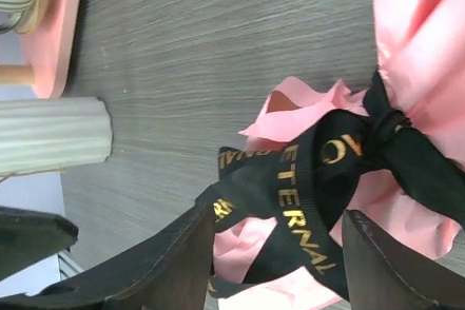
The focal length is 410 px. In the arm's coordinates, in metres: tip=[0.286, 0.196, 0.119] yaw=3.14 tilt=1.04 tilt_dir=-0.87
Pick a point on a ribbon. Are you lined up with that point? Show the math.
Ribbon: pixel (316, 192)
Spot straight below the gripper: (301, 211)
Error right in the image ≈ 0.003 m
Error up in the image ≈ 0.008 m
Image right, in the arm's axes = (cos(yaw), sin(yaw)) = (cos(3.14), sin(3.14)) = (-1.000, 0.002)
Image up, in the arm's axes = (-sin(yaw), cos(yaw)) = (-0.002, -1.000)
Move = error right × image right + error up × image up = 0.003 × (-1.000, 0.002) + 0.008 × (-0.002, -1.000) = (-0.003, -0.008) m
New position = tip + move = (0.286, 0.196) + (-0.003, -0.008) = (0.283, 0.188) m
Distance to move = √((-0.003)² + (-0.008)²) = 0.009 m
Lined up (within 0.02 m)? 0.009 < 0.02, so yes
